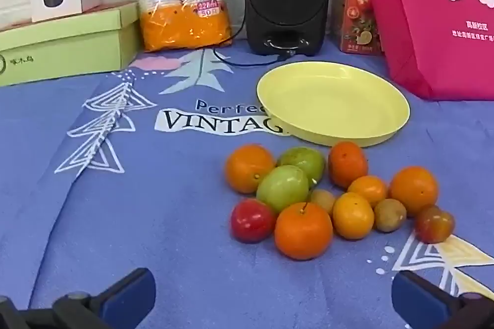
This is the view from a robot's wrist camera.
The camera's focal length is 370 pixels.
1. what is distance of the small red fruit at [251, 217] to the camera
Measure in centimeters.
It's roughly 27.4 cm from the lens.
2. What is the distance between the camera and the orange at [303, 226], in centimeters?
Roughly 25.8 cm.
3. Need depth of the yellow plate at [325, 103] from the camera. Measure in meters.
Estimated at 0.452 m.
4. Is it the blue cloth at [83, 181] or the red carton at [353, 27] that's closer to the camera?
That would be the blue cloth.
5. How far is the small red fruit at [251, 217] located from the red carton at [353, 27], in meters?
Close to 0.420 m.
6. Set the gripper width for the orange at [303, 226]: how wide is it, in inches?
I'd put it at 1.6 in.
